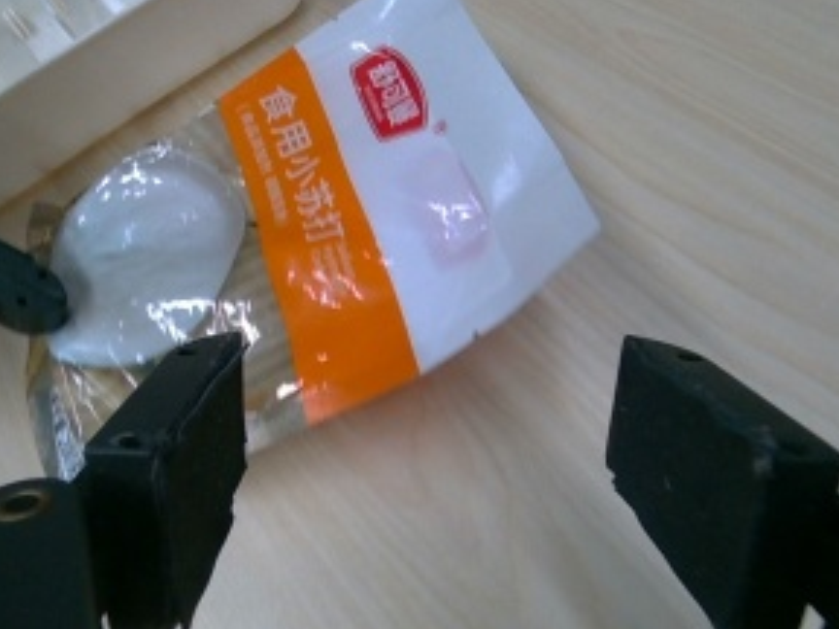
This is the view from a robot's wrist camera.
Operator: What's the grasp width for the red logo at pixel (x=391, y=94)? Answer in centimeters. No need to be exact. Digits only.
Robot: 2
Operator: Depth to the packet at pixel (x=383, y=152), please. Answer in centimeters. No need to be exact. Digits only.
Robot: 21
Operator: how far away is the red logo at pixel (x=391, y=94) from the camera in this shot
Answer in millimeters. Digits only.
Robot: 222
